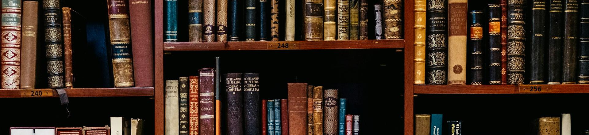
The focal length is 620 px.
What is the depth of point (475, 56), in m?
1.799
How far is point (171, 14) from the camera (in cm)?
180.7
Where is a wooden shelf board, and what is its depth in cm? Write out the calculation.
Location: (302, 44)
Endpoints: (163, 46), (404, 43)
Apparent size = √((404 - 163)² + (46 - 43)²) = 241 px
Real size ≈ 69.0 cm
Distance = focal length × real size / apparent size = 620 × 69.0 / 241 = 177.5 cm
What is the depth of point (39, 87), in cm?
182.7
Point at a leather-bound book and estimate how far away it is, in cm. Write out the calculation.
Location: (67, 46)
Endpoints: (66, 7), (69, 87)
Apparent size = √((69 - 66)² + (87 - 7)²) = 80 px
Real size ≈ 23.2 cm
Distance = focal length × real size / apparent size = 620 × 23.2 / 80 = 179.8 cm
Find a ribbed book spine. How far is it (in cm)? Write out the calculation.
Location: (494, 44)
Endpoints: (494, 3), (494, 84)
Apparent size = 84 - 3 = 81 px
Real size ≈ 23.1 cm
Distance = focal length × real size / apparent size = 620 × 23.1 / 81 = 176.8 cm
